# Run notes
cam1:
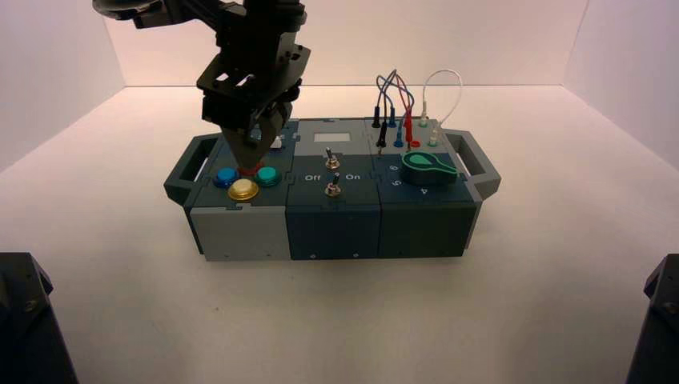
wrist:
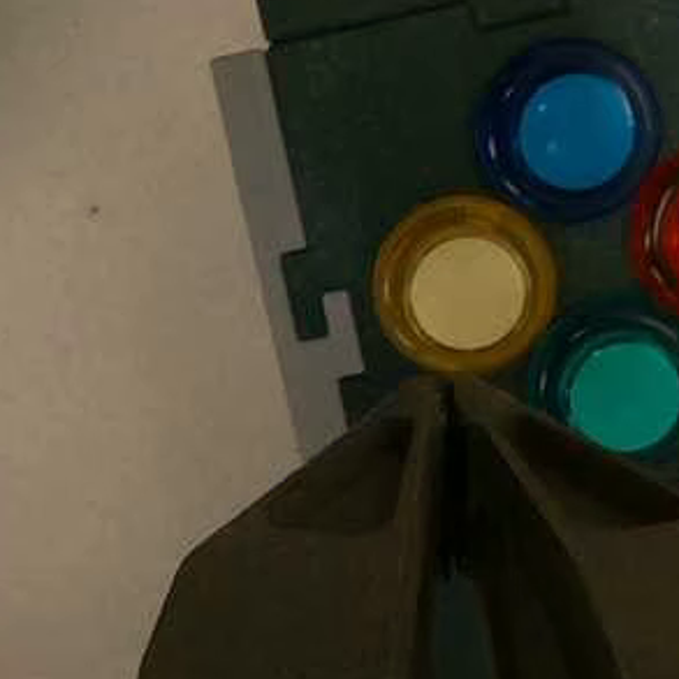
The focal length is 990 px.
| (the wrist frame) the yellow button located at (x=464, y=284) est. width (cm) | 3.3 |
